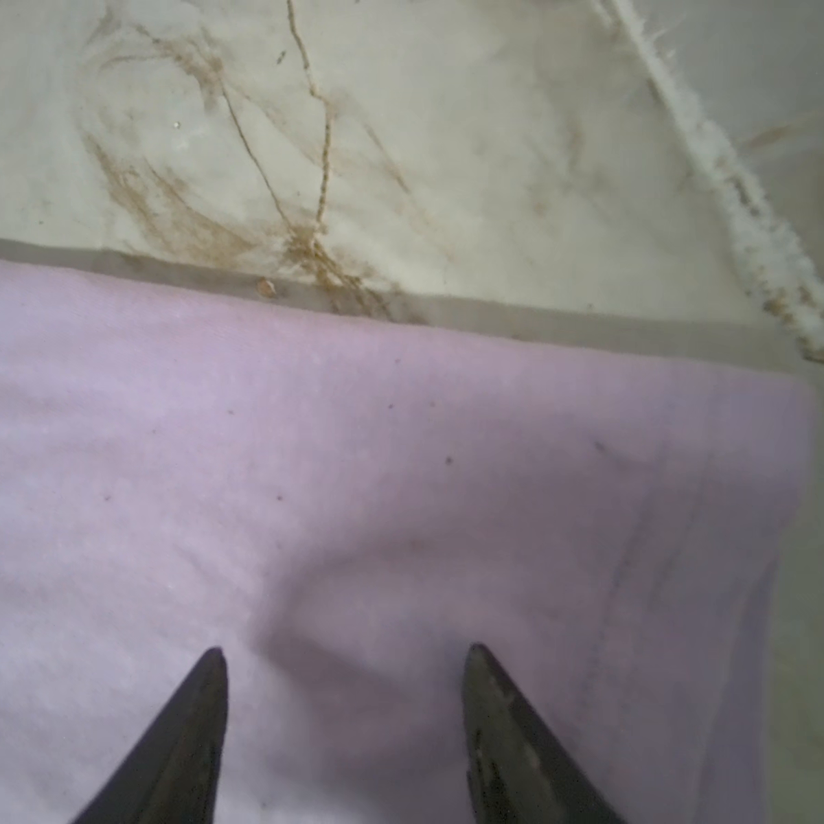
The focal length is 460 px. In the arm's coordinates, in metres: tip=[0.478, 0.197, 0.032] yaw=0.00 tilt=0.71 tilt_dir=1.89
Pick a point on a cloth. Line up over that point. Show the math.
Cloth: at (38, 478)
Where the gripper would land: (351, 658)
Gap right in the picture ≈ -0.083 m
Gap up in the picture ≈ 0.038 m
Picture right, in the arm's axes = (cos(yaw), sin(yaw)) = (cos(0.00), sin(0.00)) = (1.000, 0.000)
Picture up, in the arm's axes = (-sin(yaw), cos(yaw)) = (0.000, 1.000)
Move = gap right * picture right + gap up * picture up = -0.083 * (1.000, 0.000) + 0.038 * (0.000, 1.000) = (-0.083, 0.038) m
Target = tip + move = (0.478, 0.197) + (-0.083, 0.038) = (0.395, 0.235) m
Length of the move = sqrt((-0.083)^2 + 0.038^2) = 0.091 m
Lined up before the move (within 0.02 m)? 0.091 >= 0.02, so no
